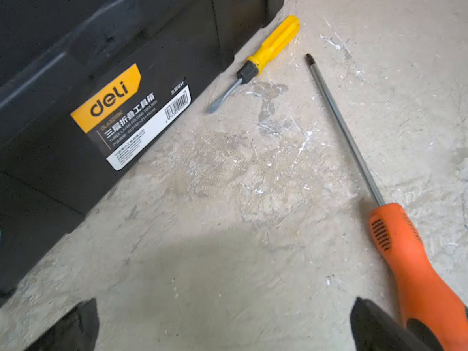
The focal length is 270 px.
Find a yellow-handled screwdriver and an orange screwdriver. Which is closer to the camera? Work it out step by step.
Yellow-handled screwdriver: pixel (286, 30), depth ~ 25.3 cm
Orange screwdriver: pixel (436, 317), depth ~ 13.3 cm
Comparison: 13.3 < 25.3
Closer to the camera: orange screwdriver
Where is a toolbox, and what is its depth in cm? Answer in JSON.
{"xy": [36, 49], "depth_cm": 12.2}
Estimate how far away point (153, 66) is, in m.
0.180
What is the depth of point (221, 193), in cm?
20.7
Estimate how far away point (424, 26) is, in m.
0.253
